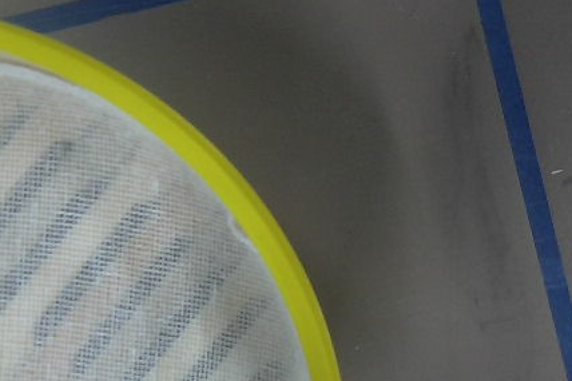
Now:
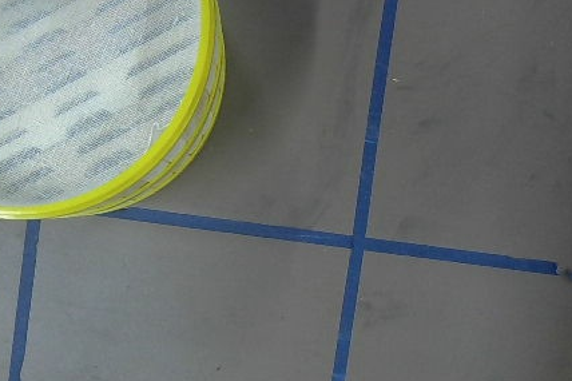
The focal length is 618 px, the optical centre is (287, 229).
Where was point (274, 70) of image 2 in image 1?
[357, 234]
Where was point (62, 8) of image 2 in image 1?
out of view
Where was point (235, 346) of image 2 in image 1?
out of view
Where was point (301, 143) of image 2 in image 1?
[446, 334]
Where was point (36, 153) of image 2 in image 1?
out of view
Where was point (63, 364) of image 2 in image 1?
out of view
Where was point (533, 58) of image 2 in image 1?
out of view
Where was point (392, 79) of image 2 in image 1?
[550, 173]
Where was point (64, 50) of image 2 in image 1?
out of view
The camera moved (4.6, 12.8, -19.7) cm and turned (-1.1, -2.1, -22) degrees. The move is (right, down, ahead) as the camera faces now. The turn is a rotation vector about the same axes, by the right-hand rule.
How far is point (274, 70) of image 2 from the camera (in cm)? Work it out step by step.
Same point in image 1: (357, 234)
Lens distortion: small
Without the rotation = (357, 234) rotated by (1.1, 2.1, 22) degrees = (375, 253)
Shift in y = 253 - 70 = 183 px
Pixels from centre = 253 - 229 = 24 px
Depth = (focal length × move down - pixels from centre × move ahead) / shift = (618 × 12.8 - 24 × (-19.7)) / 183 = (7910.4 - (-472.8)) / 183 = 8383.2 / 183 = 45.8 cm
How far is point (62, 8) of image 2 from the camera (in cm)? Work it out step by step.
Same point in image 1: out of view, so can't triangulate
Depth ≈ 36.9 cm
